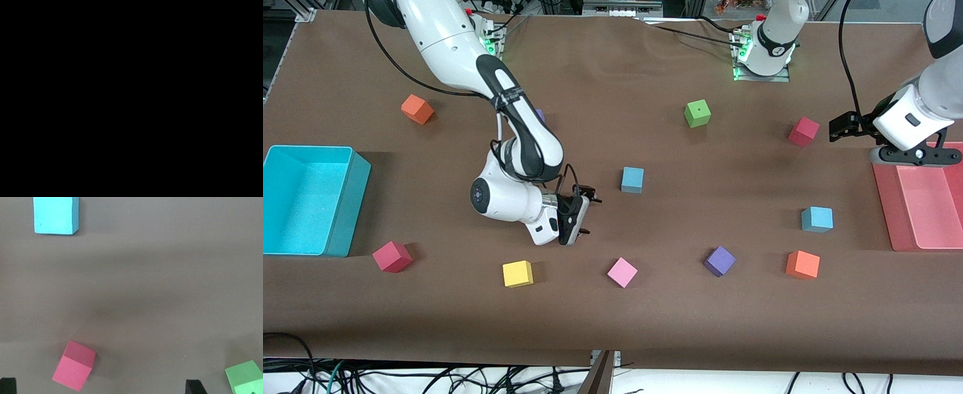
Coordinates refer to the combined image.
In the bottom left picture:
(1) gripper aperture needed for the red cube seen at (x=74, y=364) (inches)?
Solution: 2.4 in
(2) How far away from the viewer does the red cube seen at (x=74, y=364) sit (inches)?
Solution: 20.7 in
